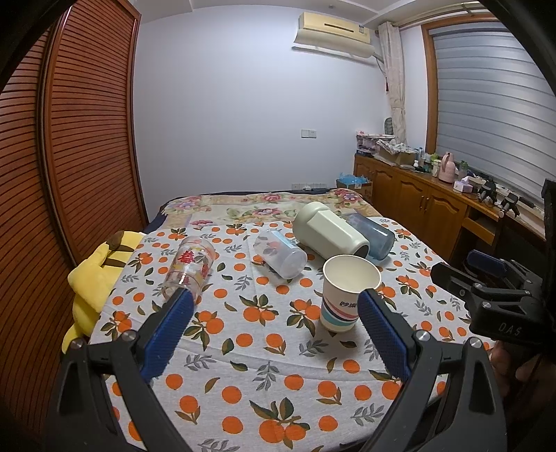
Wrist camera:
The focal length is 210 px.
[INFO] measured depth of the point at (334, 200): 146.6 cm
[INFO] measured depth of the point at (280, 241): 34.7 cm
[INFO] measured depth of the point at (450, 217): 111.3 cm
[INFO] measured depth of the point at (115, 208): 85.3 cm
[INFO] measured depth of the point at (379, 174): 190.5 cm
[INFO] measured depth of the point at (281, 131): 206.4 cm
